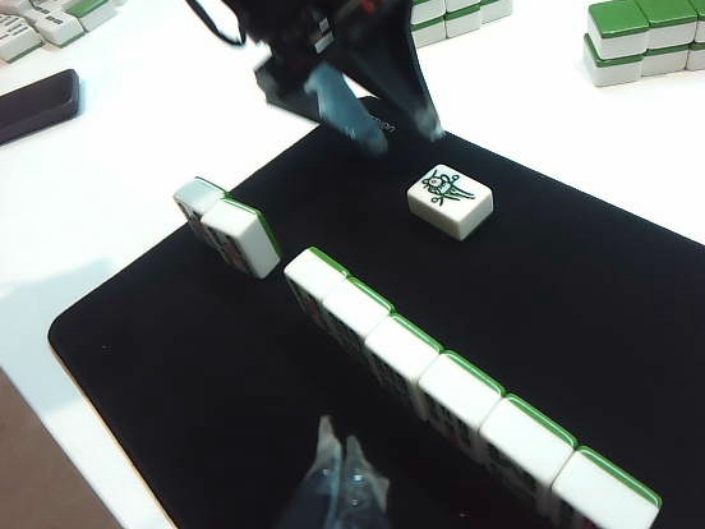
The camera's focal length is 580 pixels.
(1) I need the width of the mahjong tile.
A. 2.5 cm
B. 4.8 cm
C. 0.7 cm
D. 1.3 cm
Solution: B
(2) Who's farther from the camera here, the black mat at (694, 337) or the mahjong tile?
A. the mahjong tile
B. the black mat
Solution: A
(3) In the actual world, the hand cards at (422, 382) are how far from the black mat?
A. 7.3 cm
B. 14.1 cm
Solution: B
